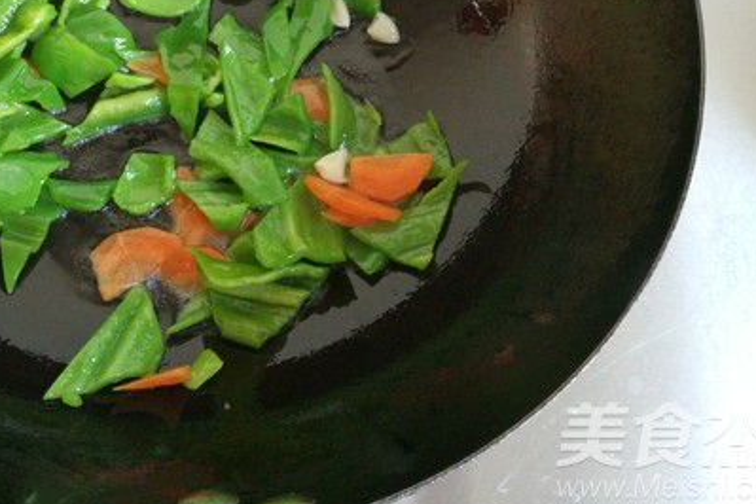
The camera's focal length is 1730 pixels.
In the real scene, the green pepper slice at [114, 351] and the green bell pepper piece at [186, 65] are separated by 10.1 cm, point to point.
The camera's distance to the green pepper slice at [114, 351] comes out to 51.3 cm.
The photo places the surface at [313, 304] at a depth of 52.9 cm.
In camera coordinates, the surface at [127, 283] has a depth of 53.3 cm.
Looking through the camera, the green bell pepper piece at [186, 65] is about 56.3 cm away.
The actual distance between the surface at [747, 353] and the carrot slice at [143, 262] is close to 20.1 cm.
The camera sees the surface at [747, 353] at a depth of 56.6 cm.
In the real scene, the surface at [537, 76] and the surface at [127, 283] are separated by 14.3 cm, point to point.
